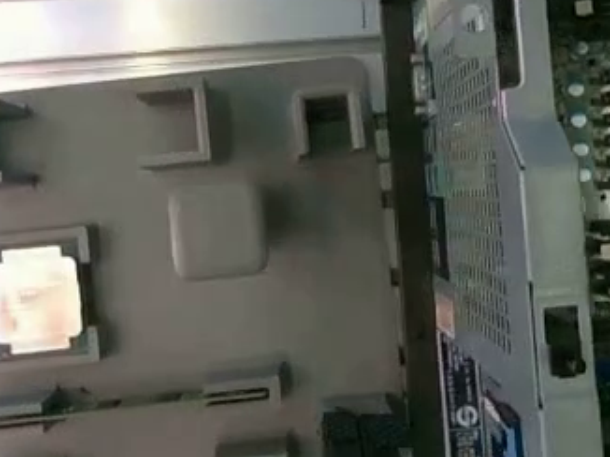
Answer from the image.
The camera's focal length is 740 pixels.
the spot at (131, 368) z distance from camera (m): 0.370
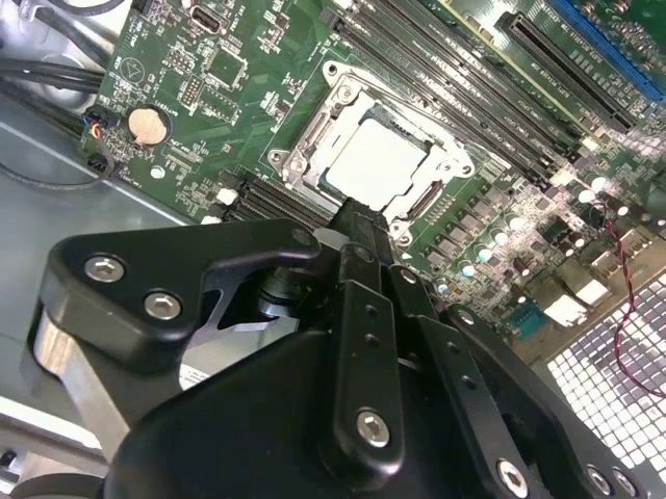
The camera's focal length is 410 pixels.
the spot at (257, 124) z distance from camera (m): 0.228
